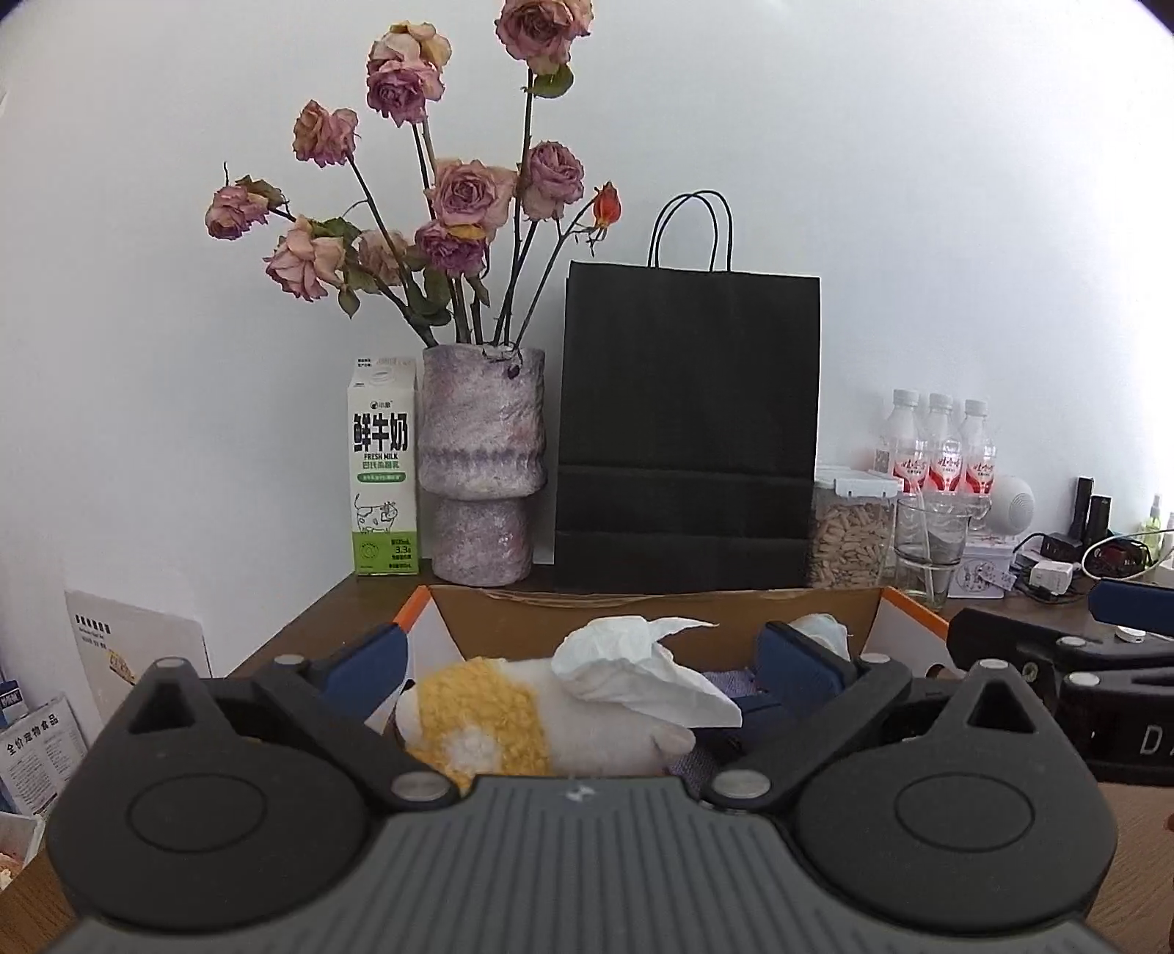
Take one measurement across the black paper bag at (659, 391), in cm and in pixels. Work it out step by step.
Real size ≈ 24.9 cm
Endpoints: (562, 386), (818, 400)
Apparent size = √((818 - 562)² + (400 - 386)²) = 256 px
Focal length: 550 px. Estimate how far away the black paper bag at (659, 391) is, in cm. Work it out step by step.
Depth = focal length · real size / apparent size = 550 · 24.9 / 256 = 53.5 cm
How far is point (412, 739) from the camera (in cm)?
18.3
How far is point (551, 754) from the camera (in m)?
0.194
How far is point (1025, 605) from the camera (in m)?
0.470
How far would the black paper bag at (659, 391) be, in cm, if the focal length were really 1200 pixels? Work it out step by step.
Depth = focal length · real size / apparent size = 1200 · 24.9 / 256 = 116.7 cm
